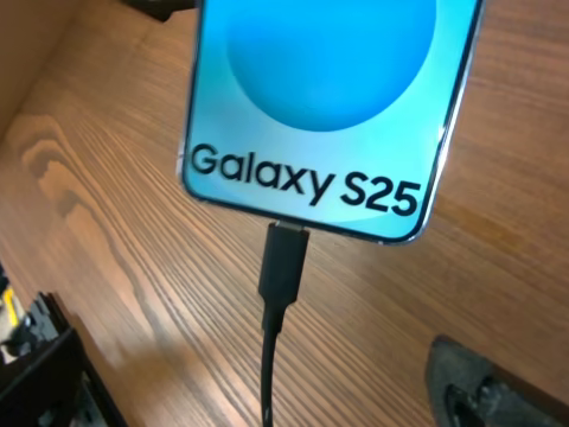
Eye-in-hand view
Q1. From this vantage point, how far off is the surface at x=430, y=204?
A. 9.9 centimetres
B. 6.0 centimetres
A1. A

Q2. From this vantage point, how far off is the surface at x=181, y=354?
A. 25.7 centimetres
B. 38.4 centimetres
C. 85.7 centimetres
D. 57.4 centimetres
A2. B

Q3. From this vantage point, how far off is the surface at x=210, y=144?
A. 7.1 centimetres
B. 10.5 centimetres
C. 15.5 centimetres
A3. B

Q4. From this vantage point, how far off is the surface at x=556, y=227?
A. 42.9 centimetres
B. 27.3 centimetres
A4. B

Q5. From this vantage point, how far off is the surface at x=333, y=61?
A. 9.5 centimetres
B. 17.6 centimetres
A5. A

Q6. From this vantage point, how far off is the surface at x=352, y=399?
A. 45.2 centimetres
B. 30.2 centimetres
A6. B

